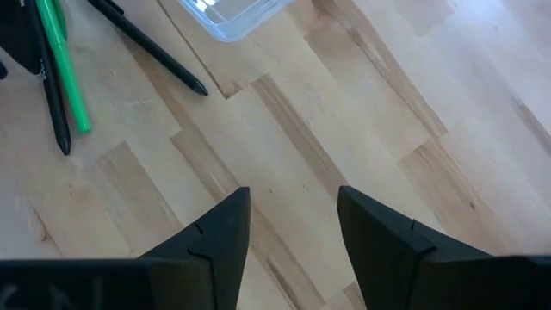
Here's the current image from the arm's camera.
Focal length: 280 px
Is the x-value of the green pen at [67, 80] larger than that of the black pen at [164, 58] in the image?
=> no
Suppose the robot wants the green pen at [67, 80] dead centre in its view. Should it rotate the camera left or right?
=> left
